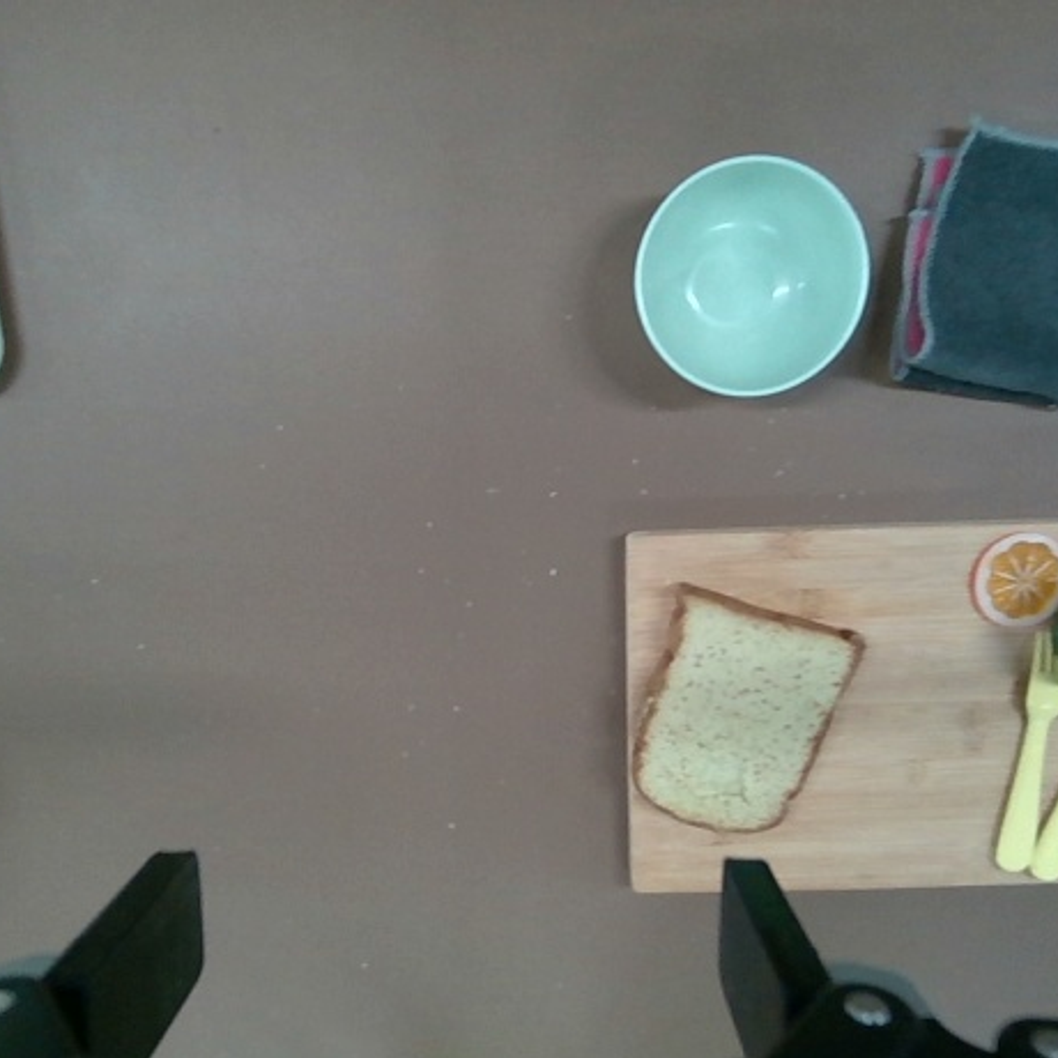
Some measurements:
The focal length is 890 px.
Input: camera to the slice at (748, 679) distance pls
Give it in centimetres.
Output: Estimated at 53.2 cm.
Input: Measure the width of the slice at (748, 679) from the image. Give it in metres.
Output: Approximately 0.108 m.
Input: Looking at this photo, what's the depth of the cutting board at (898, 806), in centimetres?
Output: The camera is 56.1 cm from the cutting board at (898, 806).
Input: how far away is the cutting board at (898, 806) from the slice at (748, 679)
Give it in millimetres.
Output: About 136 mm, straight-line.
